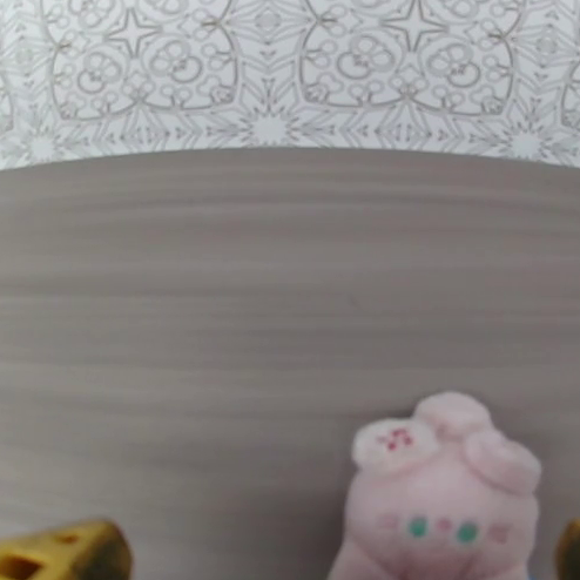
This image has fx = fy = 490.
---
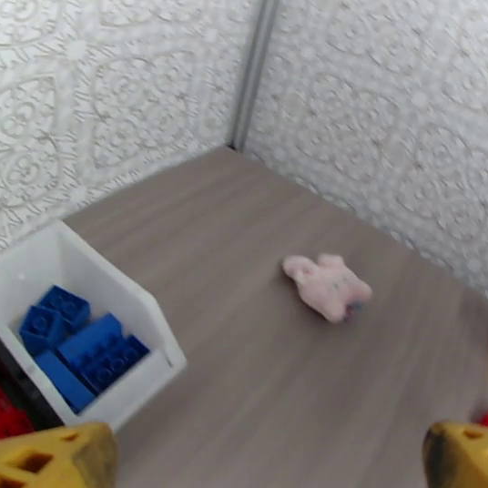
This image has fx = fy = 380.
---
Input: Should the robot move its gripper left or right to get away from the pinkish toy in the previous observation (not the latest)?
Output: left
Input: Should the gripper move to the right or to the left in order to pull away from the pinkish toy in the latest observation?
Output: left
